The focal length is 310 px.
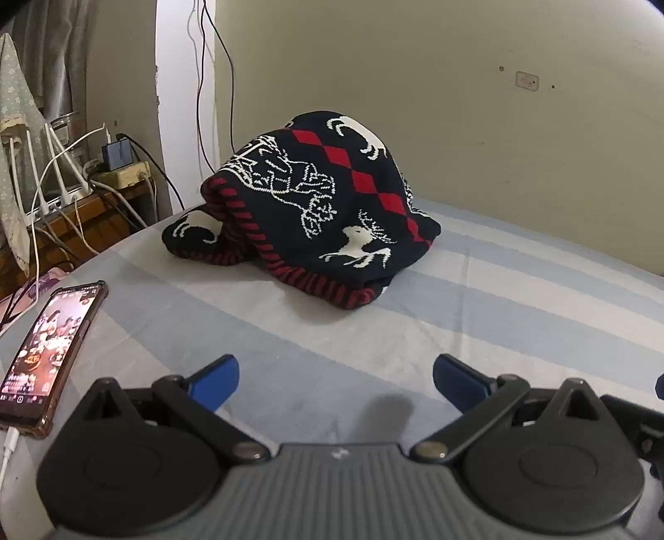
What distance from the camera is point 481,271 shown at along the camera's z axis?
241mm

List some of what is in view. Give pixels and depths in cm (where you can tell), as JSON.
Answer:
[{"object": "power strip", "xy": [125, 175], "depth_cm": 39.9}, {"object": "white router", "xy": [66, 198]}, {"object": "wooden side table", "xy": [96, 216], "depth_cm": 39.6}, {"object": "bed", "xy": [519, 316], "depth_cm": 19.1}, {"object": "sweater", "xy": [316, 204], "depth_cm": 23.1}, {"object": "phone", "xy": [50, 353]}]

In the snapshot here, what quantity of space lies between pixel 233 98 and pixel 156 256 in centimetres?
36.5

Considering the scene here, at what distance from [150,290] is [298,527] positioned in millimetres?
209

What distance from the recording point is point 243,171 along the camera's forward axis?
0.665 feet

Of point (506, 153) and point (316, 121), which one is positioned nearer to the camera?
point (316, 121)

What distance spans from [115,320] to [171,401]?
140 millimetres

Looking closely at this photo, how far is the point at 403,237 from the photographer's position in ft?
0.787

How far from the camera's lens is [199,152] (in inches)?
19.00

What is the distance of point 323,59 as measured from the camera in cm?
37.5

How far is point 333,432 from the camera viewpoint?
123 millimetres

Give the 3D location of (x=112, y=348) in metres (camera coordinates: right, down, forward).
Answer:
(-0.136, 0.040, 0.147)

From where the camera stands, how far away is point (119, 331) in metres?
0.159

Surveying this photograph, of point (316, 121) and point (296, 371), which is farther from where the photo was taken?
point (316, 121)

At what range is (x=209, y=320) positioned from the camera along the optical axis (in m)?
0.176

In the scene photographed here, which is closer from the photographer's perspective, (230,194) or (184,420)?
(184,420)

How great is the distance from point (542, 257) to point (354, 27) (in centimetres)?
39.4

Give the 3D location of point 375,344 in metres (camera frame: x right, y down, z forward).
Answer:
(0.021, 0.035, 0.170)
